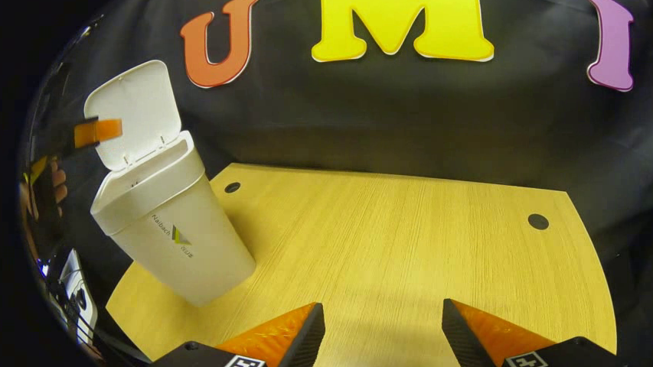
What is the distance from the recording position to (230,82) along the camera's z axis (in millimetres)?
585

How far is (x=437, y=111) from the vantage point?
44.0cm

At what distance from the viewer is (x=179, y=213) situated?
304mm

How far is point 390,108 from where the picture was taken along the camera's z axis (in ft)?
1.571

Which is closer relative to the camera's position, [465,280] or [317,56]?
[465,280]

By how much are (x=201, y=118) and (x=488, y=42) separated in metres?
0.803

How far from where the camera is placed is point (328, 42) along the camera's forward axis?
42.7cm

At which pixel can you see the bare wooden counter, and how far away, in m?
[413,245], 0.422 m

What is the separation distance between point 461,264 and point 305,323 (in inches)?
13.86

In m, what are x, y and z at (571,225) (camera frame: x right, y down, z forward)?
(0.545, 0.103, 0.338)

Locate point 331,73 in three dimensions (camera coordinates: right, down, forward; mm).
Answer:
(-1, -262, 469)

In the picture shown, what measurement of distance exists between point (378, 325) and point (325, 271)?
0.491ft

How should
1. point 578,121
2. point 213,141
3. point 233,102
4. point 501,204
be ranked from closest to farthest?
point 578,121 < point 501,204 < point 233,102 < point 213,141

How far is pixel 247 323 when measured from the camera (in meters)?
0.350

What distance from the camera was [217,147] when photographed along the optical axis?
771 millimetres

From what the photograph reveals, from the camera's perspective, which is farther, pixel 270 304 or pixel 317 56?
pixel 317 56

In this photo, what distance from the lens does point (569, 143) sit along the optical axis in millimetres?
330

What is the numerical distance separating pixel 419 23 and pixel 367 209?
0.449 meters
